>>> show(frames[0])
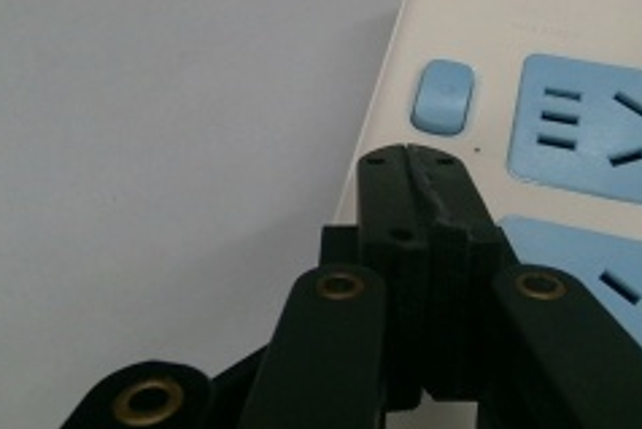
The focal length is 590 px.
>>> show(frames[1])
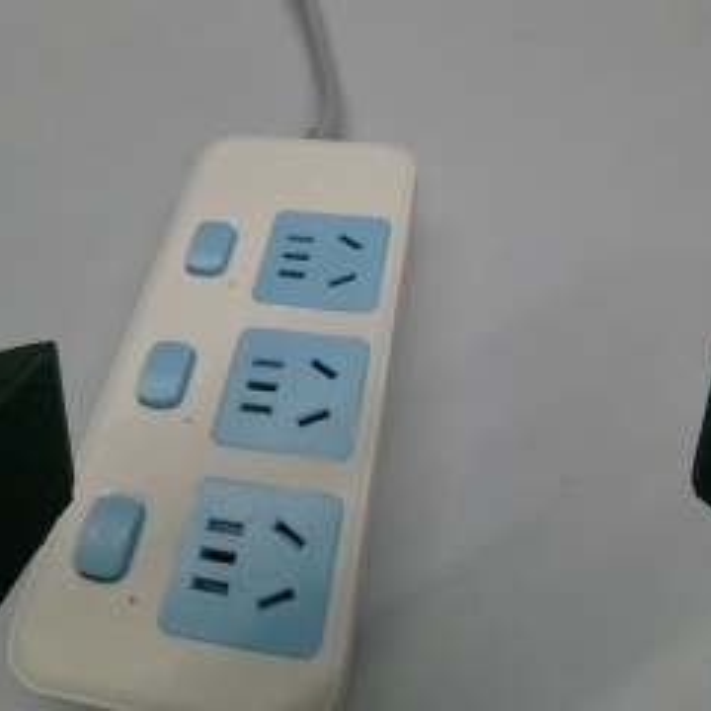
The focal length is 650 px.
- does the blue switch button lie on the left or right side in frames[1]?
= left
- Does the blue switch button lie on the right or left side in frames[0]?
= right
